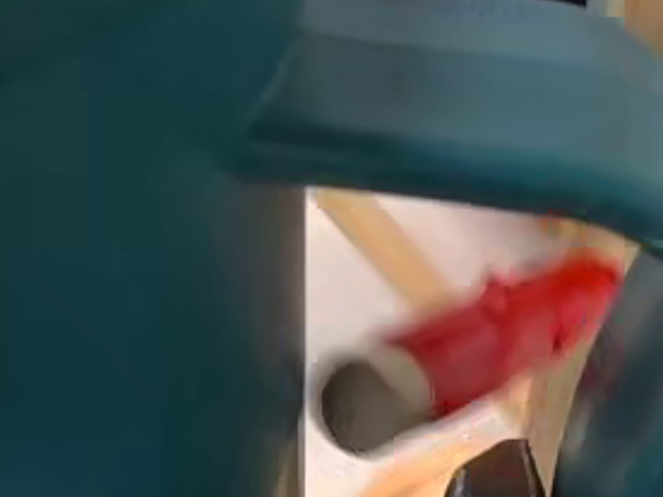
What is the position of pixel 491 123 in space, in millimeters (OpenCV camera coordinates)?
(9, -7, 55)

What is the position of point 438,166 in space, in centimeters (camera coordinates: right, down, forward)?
(0.6, -0.5, 5.4)

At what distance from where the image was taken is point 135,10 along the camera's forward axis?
0.050m

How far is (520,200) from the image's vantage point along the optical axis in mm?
55

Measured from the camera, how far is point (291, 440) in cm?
7.7

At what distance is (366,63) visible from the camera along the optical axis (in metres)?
0.058

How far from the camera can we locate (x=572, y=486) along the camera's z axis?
0.234ft

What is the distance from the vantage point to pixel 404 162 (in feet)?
0.178

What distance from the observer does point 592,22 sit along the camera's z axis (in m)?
0.063

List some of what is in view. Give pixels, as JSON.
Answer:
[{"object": "red-tipped peg", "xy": [472, 339]}]

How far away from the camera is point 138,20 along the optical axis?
50 mm
